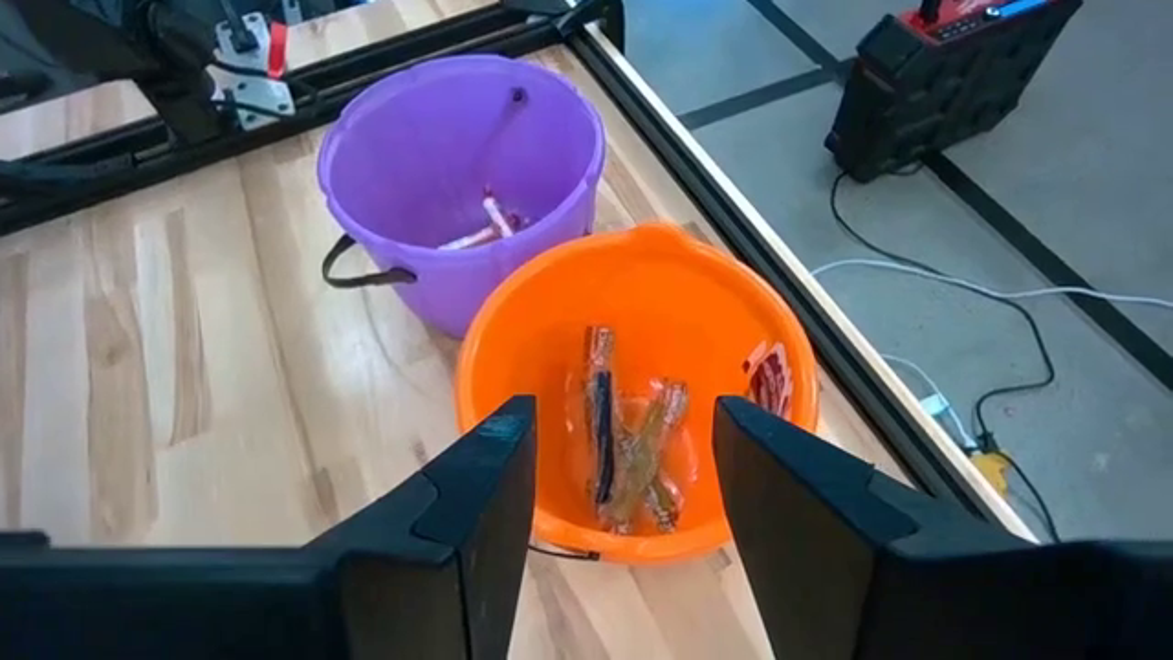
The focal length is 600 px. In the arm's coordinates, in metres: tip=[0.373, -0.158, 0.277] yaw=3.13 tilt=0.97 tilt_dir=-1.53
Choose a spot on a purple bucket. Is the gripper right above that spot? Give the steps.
Purple bucket: pixel (462, 175)
Spot straight below the gripper: (637, 636)
Error right in the picture ~ -0.122 m
Error up in the picture ~ 0.321 m
Picture right, in the arm's axes = (cos(yaw), sin(yaw)) = (cos(3.13), sin(3.13)) = (-1.000, 0.012)
Picture up, in the arm's axes = (-sin(yaw), cos(yaw)) = (-0.012, -1.000)
Move = error right * picture right + error up * picture up = -0.122 * (-1.000, 0.012) + 0.321 * (-0.012, -1.000) = (0.118, -0.322) m
New position = tip + move = (0.373, -0.158) + (0.118, -0.322) = (0.491, -0.480) m
Distance to move = sqrt(0.118**2 + (-0.322)**2) = 0.343 m
Lined up (within 0.02 m)? 0.343 >= 0.02, so no
